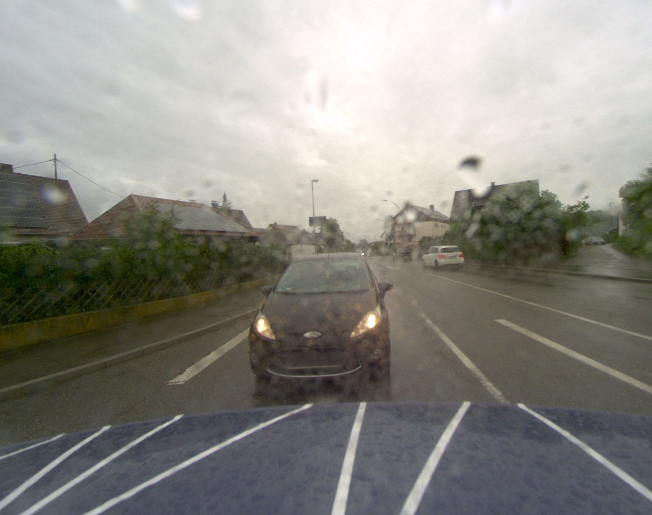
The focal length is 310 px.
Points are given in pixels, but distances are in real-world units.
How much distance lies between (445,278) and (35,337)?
45.1ft

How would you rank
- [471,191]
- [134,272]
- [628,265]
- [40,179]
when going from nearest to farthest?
[134,272] → [628,265] → [40,179] → [471,191]

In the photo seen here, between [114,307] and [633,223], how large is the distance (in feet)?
103

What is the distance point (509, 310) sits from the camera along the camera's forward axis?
23.6 ft

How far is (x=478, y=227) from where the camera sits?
24091 mm

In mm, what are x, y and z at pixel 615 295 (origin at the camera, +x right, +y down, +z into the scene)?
(8534, 1123, 8039)

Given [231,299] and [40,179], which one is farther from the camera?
[40,179]

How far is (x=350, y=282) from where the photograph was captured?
5.15 m

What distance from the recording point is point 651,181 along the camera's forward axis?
18.9 metres

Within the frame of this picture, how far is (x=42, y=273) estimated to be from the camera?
6563 mm

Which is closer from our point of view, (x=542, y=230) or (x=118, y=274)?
(x=118, y=274)

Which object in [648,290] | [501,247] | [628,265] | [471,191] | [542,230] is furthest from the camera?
[471,191]

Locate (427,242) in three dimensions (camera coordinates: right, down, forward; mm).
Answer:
(13308, -1913, 38199)

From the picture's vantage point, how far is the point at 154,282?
814 cm

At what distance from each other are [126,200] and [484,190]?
124ft

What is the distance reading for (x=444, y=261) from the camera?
18.0 metres

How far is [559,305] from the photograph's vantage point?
286 inches

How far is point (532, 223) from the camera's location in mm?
18902

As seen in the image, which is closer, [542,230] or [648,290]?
[648,290]

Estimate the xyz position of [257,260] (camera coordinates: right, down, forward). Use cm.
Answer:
(-272, 9, 1328)

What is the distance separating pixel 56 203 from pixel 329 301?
30.8m

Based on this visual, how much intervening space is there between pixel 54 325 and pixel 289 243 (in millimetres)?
32237

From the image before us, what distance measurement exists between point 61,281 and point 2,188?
84.1 ft
